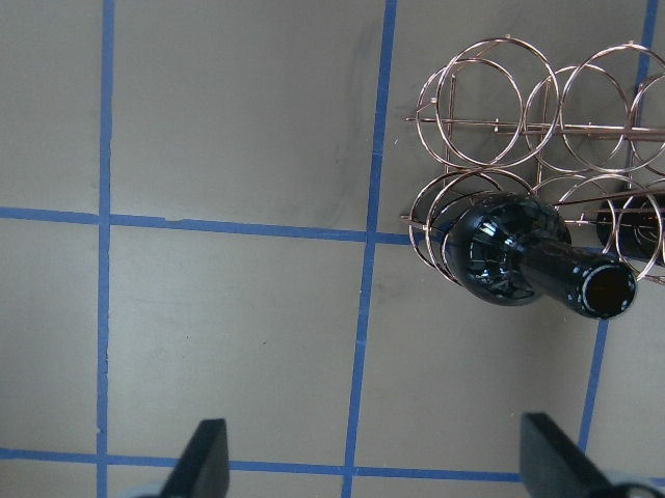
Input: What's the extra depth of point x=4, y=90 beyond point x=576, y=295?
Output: 8.4 inches.
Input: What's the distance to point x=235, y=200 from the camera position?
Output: 17.3 inches.
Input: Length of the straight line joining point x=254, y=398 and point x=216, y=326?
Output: 3.2 inches.
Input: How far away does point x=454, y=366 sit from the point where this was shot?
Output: 18.7 inches.
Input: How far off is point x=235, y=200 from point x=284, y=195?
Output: 1.8 inches.
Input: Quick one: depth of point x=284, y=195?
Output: 17.4 inches.
